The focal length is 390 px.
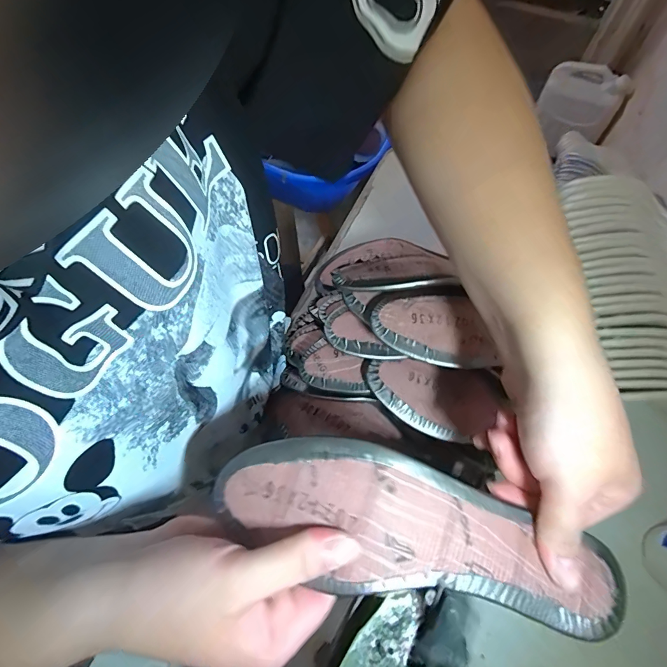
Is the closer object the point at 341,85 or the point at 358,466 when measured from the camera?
the point at 358,466

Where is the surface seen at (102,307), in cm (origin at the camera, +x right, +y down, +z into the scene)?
(-10.8, -1.2, 18.2)

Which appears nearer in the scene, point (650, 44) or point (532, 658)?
point (532, 658)

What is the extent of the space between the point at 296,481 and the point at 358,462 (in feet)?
0.119

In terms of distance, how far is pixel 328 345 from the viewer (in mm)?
377

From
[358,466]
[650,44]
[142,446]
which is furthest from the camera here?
[650,44]

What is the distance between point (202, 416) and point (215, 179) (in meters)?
0.168

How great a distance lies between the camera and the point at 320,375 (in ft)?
1.186

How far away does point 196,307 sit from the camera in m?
0.221

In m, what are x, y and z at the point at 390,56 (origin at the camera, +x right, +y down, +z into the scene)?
(0.033, -0.158, 0.222)

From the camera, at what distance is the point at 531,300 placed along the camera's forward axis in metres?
0.205

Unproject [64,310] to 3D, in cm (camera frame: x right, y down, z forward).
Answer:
(-12.3, -1.1, 17.9)

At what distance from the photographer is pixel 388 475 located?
0.689 feet

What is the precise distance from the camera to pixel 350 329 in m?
0.348

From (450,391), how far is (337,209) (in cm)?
48.6

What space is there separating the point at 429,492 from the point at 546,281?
0.416 feet

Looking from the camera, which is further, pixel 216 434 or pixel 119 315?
pixel 216 434

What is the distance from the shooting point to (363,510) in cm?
20.5

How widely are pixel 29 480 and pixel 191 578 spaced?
8.4cm

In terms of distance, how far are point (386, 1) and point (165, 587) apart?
0.312 m

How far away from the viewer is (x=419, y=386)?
0.338 m

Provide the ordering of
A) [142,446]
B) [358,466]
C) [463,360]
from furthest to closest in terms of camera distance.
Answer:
[463,360]
[142,446]
[358,466]

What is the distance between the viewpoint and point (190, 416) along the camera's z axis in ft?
0.934
